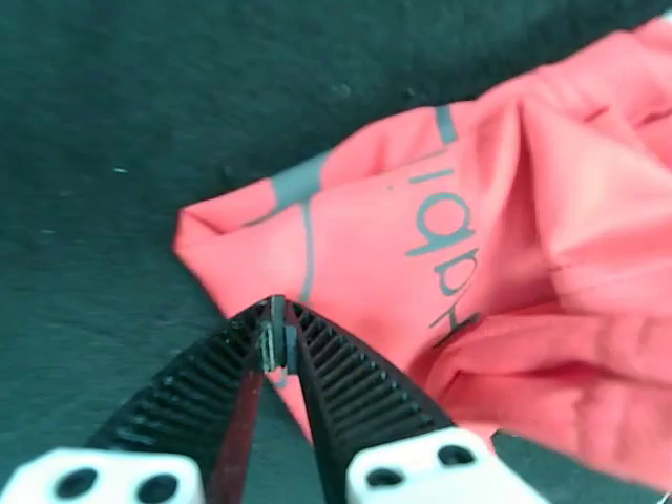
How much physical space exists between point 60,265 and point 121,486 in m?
0.106

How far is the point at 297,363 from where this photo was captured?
114mm

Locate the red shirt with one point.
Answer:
(473, 242)

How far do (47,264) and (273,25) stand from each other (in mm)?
102

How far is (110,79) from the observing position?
13.2 centimetres

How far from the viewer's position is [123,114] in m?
0.135

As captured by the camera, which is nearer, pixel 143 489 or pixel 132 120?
pixel 143 489

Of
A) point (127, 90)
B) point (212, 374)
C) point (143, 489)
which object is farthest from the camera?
point (127, 90)

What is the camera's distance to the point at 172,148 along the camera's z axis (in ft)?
0.457

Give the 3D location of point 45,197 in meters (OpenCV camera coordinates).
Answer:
(-0.084, -0.014, 0.145)

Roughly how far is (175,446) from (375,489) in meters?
0.033

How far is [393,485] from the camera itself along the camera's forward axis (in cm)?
7.3

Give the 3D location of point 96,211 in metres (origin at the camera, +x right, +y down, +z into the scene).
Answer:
(-0.070, -0.010, 0.147)

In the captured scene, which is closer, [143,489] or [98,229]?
[143,489]

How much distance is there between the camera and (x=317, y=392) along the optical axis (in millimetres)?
95

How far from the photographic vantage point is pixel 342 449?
81mm

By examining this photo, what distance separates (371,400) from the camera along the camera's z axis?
0.300 feet

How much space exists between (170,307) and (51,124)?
0.214ft
